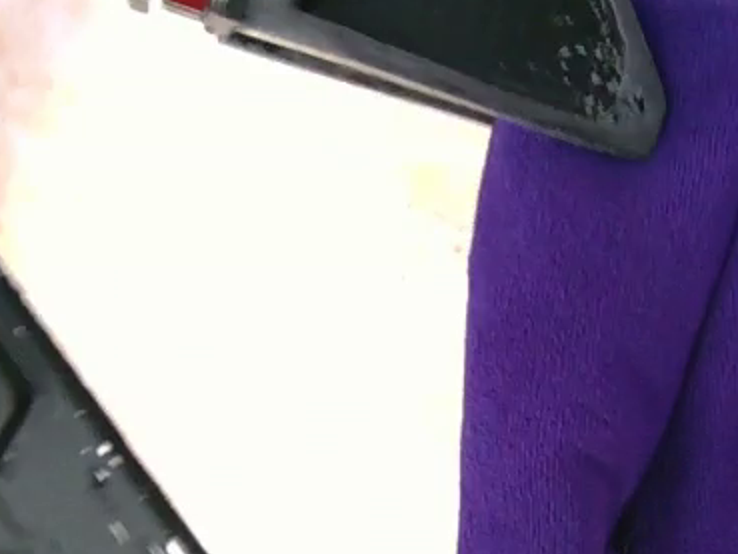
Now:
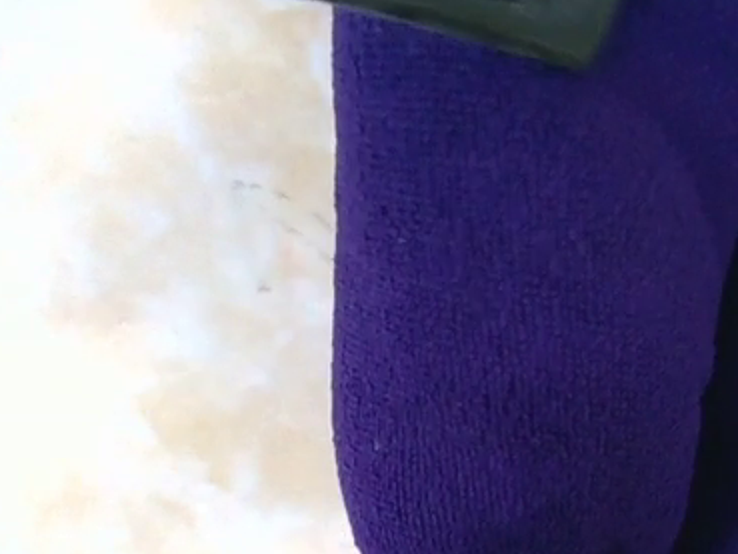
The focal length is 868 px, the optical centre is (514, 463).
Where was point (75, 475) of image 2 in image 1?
[270, 458]
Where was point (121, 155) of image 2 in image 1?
[290, 202]
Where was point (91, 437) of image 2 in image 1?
[281, 425]
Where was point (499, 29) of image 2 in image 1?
moved
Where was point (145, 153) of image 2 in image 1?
[307, 196]
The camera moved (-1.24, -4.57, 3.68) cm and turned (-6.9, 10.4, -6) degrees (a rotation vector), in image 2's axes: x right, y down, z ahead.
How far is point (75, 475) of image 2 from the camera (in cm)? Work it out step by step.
Match in image 1: (270, 458)
Lens distortion: small
With the camera's turn undone = (270, 458) rotated by (6.9, -10.4, 6) degrees = (93, 312)
Parallax in y = 312 − 475 = -163 px
Pixels from centre = 312 − 463 = -151 px
Depth = (focal length × move down − pixels from centre × move ahead) ÷ parallax = (868 × (-4.57) − (-151) × 3.68) ÷ (-163) = (-3966.76 − (-555.68)) ÷ (-163) = -3411.08 ÷ (-163) = 20.9 cm
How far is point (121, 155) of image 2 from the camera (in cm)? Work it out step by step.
Match in image 1: (290, 202)
Lens distortion: small
With the camera's turn undone = (290, 202) rotated by (6.9, -10.4, 6) degrees = (135, 27)
Parallax in y = 27 − 155 = -128 px
Pixels from centre = 27 − 463 = -436 px
Depth = (focal length × move down − pixels from centre × move ahead) ÷ parallax = (868 × (-4.57) − (-436) × 3.68) ÷ (-128) = (-3966.76 − (-1604.48)) ÷ (-128) = -2362.28 ÷ (-128) = 18.5 cm
